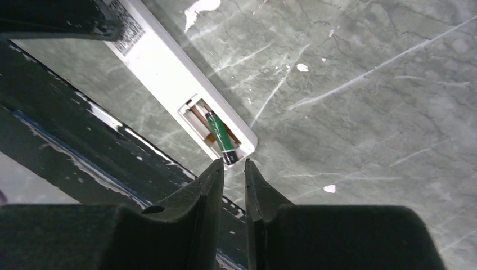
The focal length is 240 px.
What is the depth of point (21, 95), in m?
0.23
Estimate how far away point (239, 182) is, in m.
0.22
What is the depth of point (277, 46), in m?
0.17
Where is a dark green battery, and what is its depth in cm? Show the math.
Position in the image: (217, 129)
Endpoints: (209, 111), (234, 162)
Size in the image = √((234 - 209)² + (162 - 111)²) = 57 px
Physical size ≈ 4.3 cm
Distance from the camera = focal length · physical size / size in the image = 240 · 4.3 / 57 = 18.1 cm
